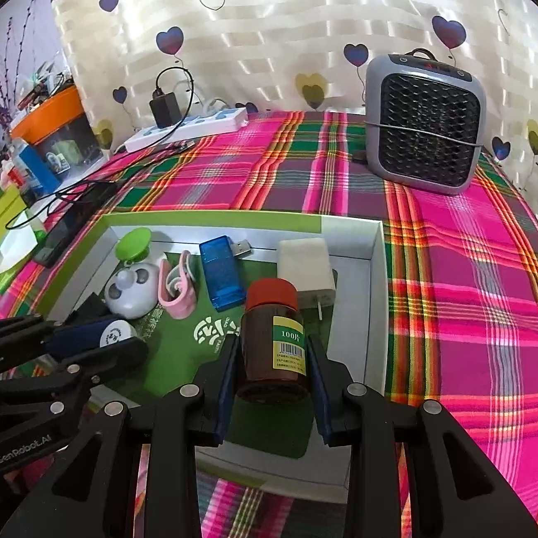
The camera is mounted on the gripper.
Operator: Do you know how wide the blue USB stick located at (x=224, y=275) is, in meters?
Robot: 0.021 meters
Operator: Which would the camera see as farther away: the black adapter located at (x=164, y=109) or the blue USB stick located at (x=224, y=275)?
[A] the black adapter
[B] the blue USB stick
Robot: [A]
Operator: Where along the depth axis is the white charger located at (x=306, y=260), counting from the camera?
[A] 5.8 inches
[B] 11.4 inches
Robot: [A]
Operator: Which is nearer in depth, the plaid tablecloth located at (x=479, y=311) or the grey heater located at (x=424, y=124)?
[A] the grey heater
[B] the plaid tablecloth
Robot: [B]
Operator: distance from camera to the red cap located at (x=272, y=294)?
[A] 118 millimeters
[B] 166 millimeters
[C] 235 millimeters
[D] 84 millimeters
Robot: [A]
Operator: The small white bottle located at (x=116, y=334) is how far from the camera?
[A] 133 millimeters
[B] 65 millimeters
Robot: [A]
